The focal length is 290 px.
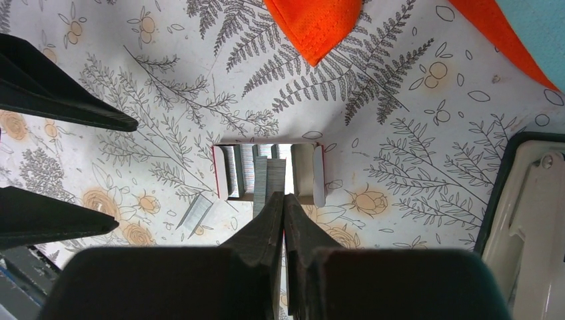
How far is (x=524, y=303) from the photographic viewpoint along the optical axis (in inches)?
5.17

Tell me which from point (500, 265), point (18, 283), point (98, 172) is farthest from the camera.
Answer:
point (18, 283)

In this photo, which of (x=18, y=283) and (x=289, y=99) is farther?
(x=18, y=283)

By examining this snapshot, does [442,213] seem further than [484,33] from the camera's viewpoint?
Yes

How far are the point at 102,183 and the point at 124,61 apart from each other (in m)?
0.107

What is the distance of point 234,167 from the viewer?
0.647 feet

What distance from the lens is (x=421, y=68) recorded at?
0.151m

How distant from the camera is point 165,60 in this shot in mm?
190

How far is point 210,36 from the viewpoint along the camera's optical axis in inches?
6.96

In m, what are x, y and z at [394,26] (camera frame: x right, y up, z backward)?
(0.056, 0.071, -0.148)

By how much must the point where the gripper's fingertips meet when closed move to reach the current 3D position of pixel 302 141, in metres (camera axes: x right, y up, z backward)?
(0.011, 0.032, -0.032)

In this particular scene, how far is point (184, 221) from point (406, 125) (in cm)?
17.6

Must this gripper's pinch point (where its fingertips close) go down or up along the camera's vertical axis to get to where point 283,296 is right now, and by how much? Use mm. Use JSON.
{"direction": "down", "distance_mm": 23}

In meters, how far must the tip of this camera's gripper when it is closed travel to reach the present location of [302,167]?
0.042

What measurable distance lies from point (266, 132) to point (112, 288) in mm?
159

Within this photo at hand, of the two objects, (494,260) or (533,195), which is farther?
(494,260)

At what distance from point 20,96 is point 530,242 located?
0.782 feet

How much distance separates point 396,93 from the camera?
158 mm

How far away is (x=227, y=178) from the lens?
0.200 m

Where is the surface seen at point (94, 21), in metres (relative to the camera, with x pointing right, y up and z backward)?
(-0.131, 0.097, -0.196)

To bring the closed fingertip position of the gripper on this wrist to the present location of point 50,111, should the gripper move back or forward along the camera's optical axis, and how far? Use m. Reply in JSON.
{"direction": "back", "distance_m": 0.020}

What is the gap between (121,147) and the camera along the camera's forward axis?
224 mm

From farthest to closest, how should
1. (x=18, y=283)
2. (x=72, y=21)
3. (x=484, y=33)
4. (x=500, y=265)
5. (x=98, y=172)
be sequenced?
(x=18, y=283)
(x=98, y=172)
(x=72, y=21)
(x=500, y=265)
(x=484, y=33)

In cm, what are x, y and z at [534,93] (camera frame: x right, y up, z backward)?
(12.3, 3.4, -14.0)

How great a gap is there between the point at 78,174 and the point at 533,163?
1.043 feet

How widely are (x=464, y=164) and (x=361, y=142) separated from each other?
0.188ft

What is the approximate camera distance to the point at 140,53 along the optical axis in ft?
0.635
